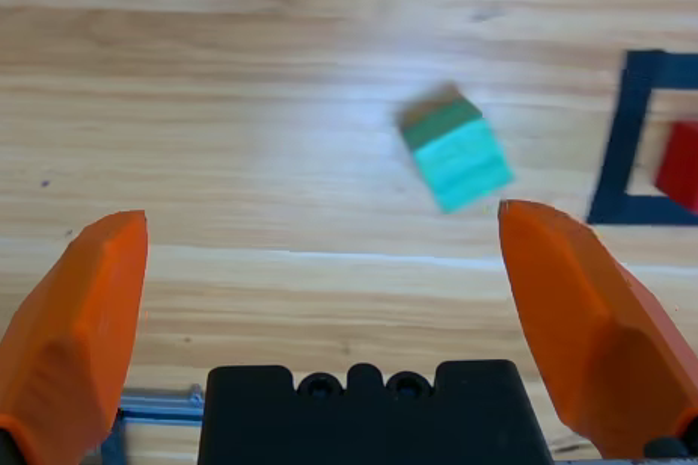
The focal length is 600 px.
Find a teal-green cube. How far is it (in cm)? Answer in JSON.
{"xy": [456, 148], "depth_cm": 29.7}
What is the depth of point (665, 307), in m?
0.374
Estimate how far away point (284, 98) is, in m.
0.331
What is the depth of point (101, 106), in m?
0.336
